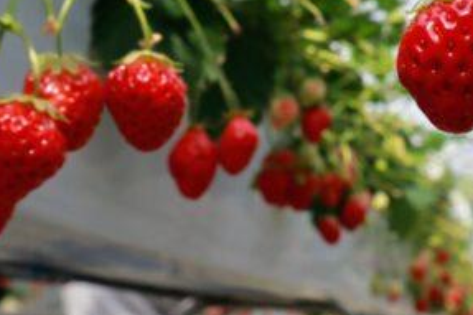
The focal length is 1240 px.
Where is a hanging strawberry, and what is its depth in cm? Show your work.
Position in the image: (145, 99)
Edge pixels: (142, 51), (150, 150)
Apparent size = √((150 - 142)² + (150 - 51)²) = 99 px
Real size ≈ 3.3 cm
Distance = focal length × real size / apparent size = 1240 × 3.3 / 99 = 41.3 cm
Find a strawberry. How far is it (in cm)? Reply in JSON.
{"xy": [455, 58], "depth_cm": 33.2}
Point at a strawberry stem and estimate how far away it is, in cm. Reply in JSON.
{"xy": [10, 12], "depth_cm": 39.1}
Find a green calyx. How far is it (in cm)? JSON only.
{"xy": [12, 98], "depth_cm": 37.2}
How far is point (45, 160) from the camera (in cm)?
37.1
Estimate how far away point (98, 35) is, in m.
0.515
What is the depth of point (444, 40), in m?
0.334
